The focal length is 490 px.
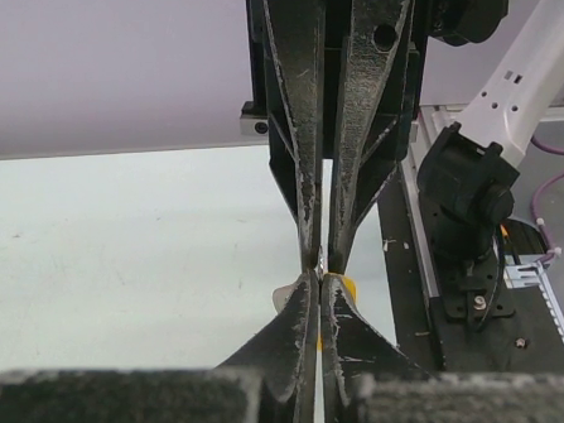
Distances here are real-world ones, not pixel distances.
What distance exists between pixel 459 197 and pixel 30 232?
0.54 meters

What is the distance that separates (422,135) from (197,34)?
0.36m

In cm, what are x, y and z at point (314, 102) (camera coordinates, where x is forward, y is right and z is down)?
(16.4, 1.1, -3.6)

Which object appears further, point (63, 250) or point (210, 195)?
point (210, 195)

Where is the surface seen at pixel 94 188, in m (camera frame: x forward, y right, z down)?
(0.721, -0.264, -0.032)

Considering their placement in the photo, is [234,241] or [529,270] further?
[234,241]

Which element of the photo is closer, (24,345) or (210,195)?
(24,345)

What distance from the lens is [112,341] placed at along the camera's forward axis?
518 millimetres

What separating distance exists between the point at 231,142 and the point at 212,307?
334 mm

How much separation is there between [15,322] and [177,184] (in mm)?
262

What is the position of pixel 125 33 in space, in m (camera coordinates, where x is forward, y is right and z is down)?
(0.739, -0.224, -0.256)

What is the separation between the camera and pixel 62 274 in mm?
598

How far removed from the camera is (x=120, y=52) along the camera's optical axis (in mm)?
758

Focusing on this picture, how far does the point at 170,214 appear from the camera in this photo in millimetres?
662

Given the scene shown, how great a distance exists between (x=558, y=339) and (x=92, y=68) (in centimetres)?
72.6

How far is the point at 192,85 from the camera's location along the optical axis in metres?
0.79

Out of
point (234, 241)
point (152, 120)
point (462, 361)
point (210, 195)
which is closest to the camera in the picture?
point (462, 361)

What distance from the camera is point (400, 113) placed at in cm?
19.6

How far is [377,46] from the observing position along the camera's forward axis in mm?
165

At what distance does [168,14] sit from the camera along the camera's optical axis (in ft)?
2.35

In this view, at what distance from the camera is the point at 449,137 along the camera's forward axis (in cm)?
46.0

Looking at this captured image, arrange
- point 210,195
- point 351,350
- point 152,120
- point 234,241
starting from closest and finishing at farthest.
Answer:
1. point 351,350
2. point 234,241
3. point 210,195
4. point 152,120
